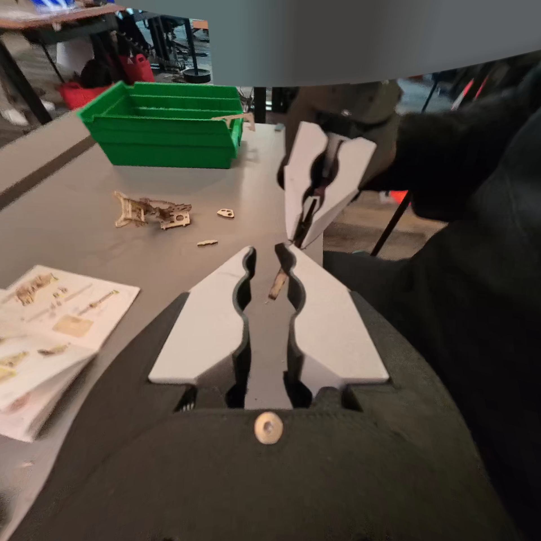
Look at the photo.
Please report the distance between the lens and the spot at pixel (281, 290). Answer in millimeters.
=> Roughly 325 mm.
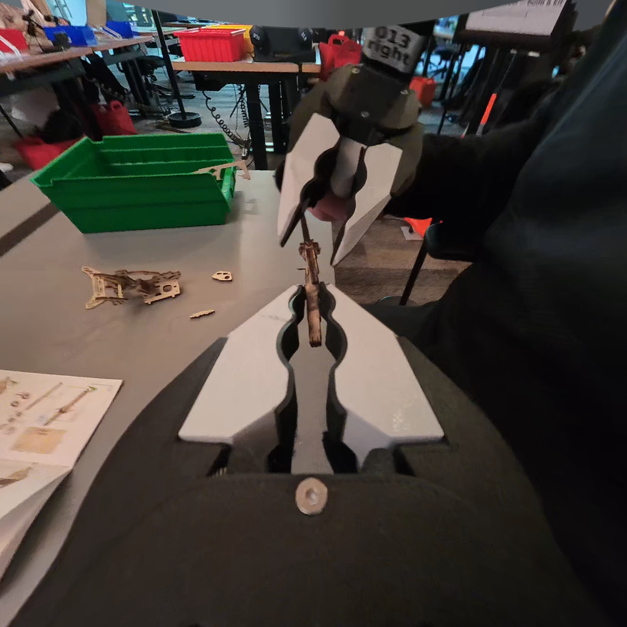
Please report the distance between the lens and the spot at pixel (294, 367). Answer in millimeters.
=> Roughly 317 mm.
